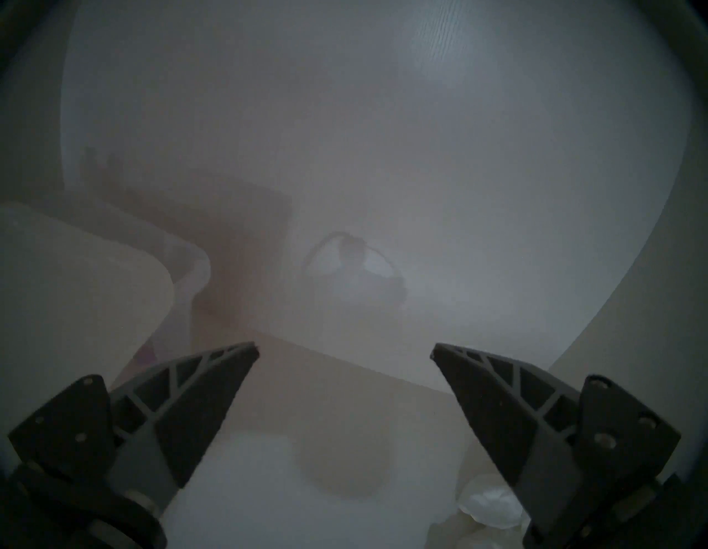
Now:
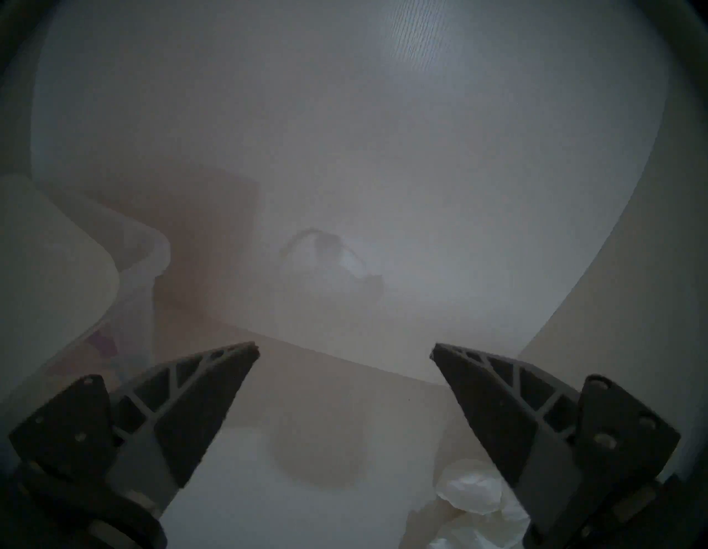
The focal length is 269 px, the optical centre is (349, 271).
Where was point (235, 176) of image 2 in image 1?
[265, 187]
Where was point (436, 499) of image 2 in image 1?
[458, 513]
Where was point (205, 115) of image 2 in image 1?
[235, 127]
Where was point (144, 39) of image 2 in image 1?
[171, 48]
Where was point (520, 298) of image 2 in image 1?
[551, 312]
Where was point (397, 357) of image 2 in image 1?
[423, 368]
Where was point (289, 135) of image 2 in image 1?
[319, 147]
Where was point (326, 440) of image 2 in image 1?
[350, 451]
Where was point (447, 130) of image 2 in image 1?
[480, 141]
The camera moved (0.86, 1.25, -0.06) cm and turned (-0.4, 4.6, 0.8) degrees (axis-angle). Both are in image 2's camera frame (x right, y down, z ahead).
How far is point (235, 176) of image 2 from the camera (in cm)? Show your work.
Match in image 1: (265, 187)
Lens distortion: small
Corrected for the turn = (265, 187) rotated by (0.4, -4.6, -0.8) degrees = (239, 184)
Parallax in y = 184 - 176 = 8 px, too small to triangulate
Depth by eye ≈ 33.8 cm
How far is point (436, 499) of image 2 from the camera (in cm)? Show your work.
Match in image 1: (458, 513)
Lens distortion: too large to triangulate
Depth by eye ≈ 31.7 cm
